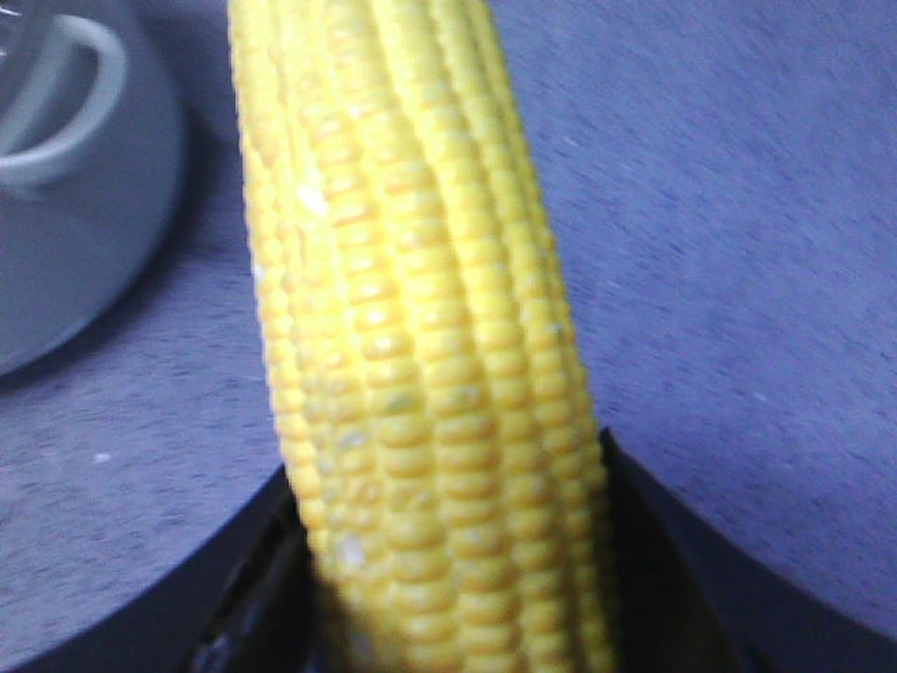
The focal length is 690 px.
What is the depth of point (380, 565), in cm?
8.6
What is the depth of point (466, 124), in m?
0.096
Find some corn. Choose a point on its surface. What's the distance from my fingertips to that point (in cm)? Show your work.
Where the fingertips would meet: pixel (461, 509), depth: about 11.7 cm
Corn: pixel (430, 403), depth: about 8.9 cm
Ahead = object depth - fingertip depth = 8.9 - 11.7 = -2.8 cm
Right of the fingertips: about -0.5 cm
Down from the fingertips: about -2.1 cm
Straight-line distance = sqrt(ahead^2 + right^2 + down^2) = sqrt((-2.8)^2 + (-0.5)^2 + (-2.1)^2) = 3.5 cm
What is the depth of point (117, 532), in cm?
31.9
